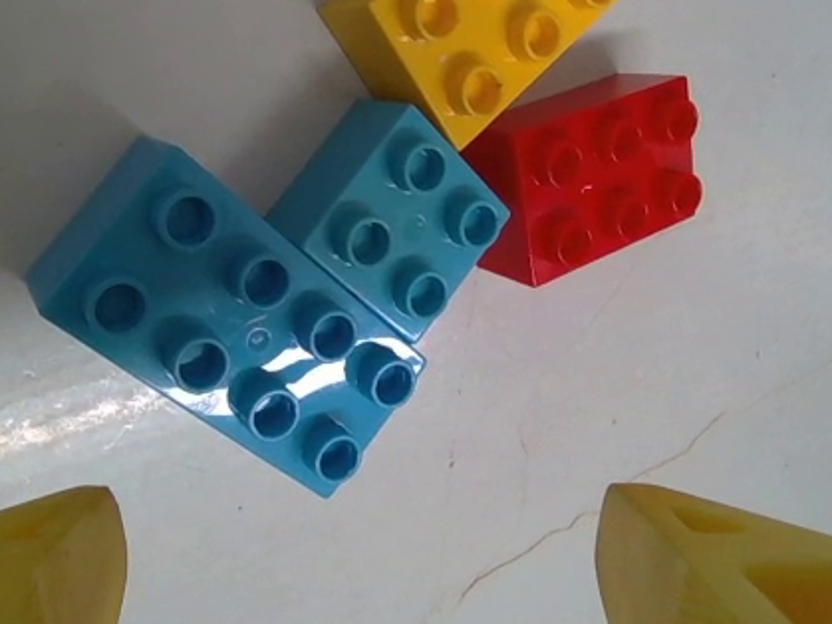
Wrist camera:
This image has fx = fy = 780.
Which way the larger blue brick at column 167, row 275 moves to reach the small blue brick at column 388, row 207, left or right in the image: right.
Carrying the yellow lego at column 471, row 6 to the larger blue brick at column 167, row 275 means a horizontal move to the left in the frame.
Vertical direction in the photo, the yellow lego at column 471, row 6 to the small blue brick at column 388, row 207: down.
